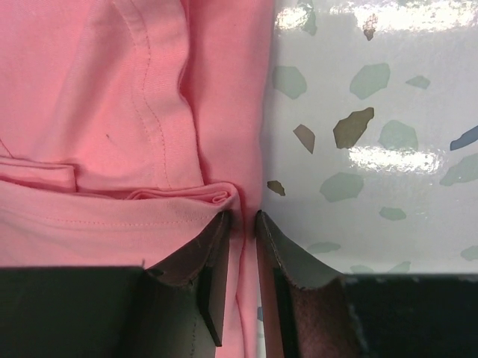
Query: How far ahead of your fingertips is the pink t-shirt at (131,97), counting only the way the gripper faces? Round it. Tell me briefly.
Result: The approach depth from the fingertips to the pink t-shirt at (131,97) is about 3 cm.
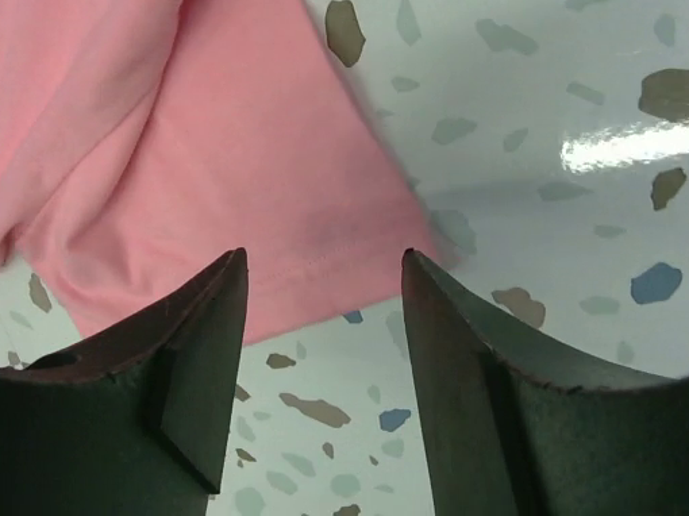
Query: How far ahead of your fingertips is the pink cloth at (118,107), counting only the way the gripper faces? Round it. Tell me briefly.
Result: The approach depth from the fingertips to the pink cloth at (118,107) is about 8 cm.
